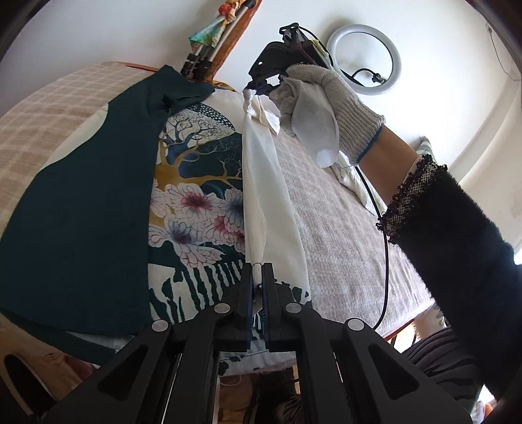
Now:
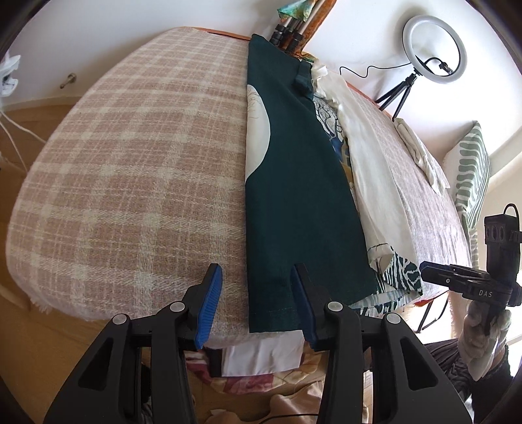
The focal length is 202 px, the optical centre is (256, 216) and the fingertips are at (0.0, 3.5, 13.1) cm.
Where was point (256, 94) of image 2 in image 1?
[105, 110]
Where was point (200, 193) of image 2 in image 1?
[10, 187]
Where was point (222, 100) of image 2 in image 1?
[74, 118]
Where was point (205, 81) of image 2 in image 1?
[76, 104]
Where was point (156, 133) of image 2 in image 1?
[16, 145]
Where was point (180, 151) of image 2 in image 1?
[18, 158]
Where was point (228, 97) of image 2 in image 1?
[82, 115]
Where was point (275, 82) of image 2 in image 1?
[136, 98]
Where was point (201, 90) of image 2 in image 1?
[66, 111]
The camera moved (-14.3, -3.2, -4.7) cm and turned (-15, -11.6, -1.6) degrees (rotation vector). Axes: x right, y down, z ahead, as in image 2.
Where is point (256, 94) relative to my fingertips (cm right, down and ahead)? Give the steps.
Match in image 1: (105, 110)
Lens distortion: too large to triangulate
Depth ≈ 20.8 cm
Right of the camera ≈ 0.0 cm
Down from the camera ≈ -14.5 cm
Offset = (right, down, depth) - fingertips = (0.0, -14.5, 20.8) - (0.0, 3.5, 13.1) = (0.0, -18.0, 7.7) cm
Between the fingers? no
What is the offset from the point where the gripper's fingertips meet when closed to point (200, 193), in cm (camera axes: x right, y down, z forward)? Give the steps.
Match in image 1: (10, 187)
Lens distortion: too large to triangulate
Depth ≈ 13.6 cm
Right of the camera = (x - centre x) * depth / focal length = (200 - 256) * 13.6 / 202 = -3.8 cm
Down from the camera = (y - centre y) * depth / focal length = (193 - 216) * 13.6 / 202 = -1.5 cm
Offset = (right, down, depth) - fingertips = (-3.8, -1.5, 13.6) - (0.0, 3.5, 13.1) = (-3.8, -5.0, 0.5) cm
Between the fingers? no
